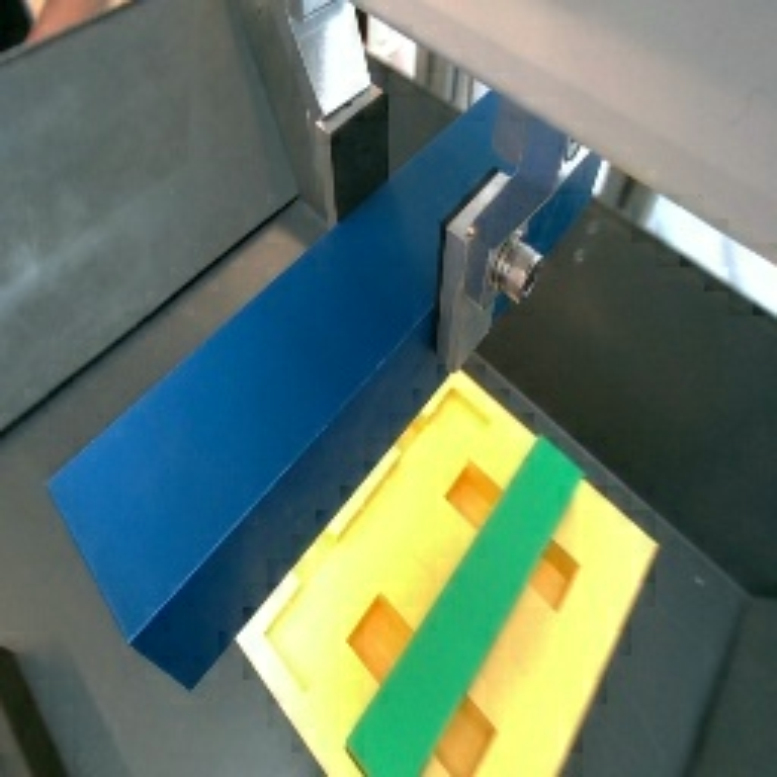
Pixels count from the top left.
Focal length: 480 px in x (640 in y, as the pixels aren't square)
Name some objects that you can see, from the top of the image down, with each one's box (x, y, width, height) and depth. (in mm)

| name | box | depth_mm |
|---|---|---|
| yellow plastic tray | [237, 373, 419, 404] | 309 |
| green rectangular block | [346, 440, 237, 337] | 255 |

